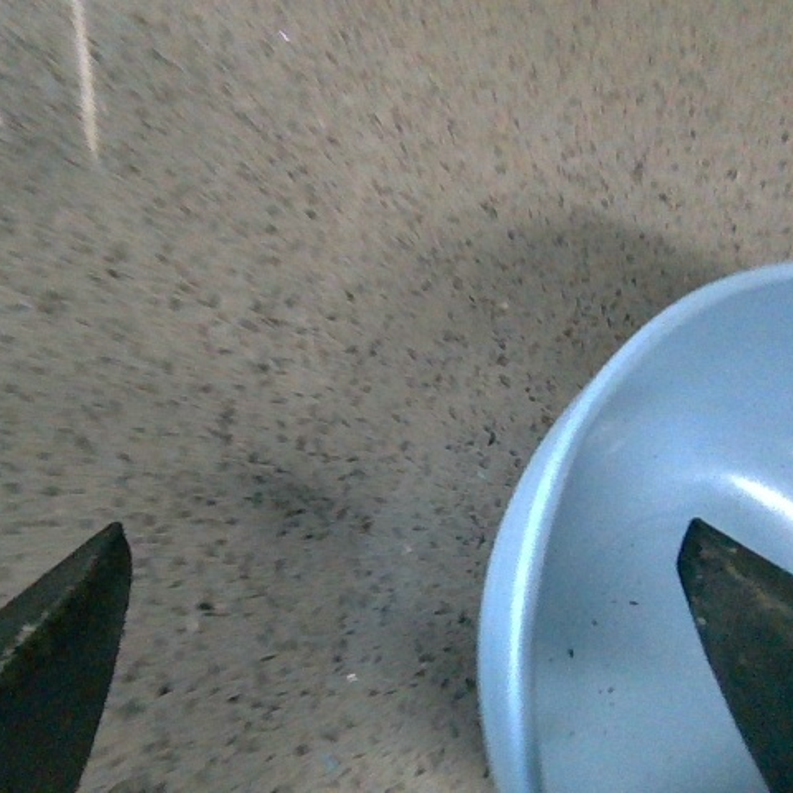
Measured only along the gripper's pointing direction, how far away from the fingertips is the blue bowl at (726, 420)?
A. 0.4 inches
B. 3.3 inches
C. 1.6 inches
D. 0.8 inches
C.
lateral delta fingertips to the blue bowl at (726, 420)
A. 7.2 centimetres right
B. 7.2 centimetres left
A.
